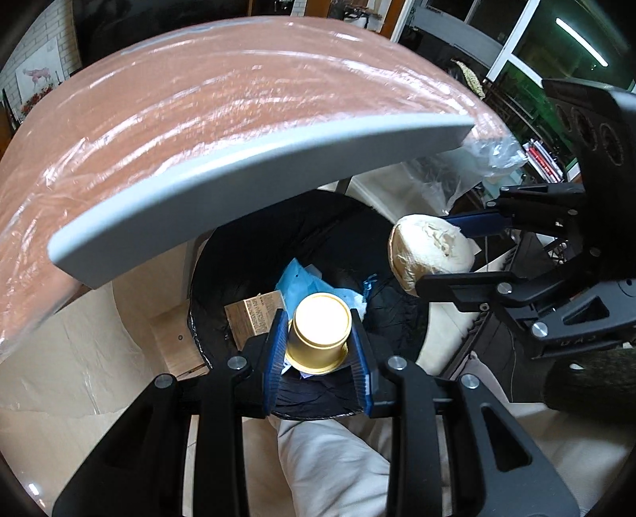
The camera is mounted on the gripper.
What's the yellow cap's width?
Answer:
24 mm
So how far away from us is the yellow cap in this picture?
A) 58 mm
B) 35 mm
C) 97 mm
Answer:
C
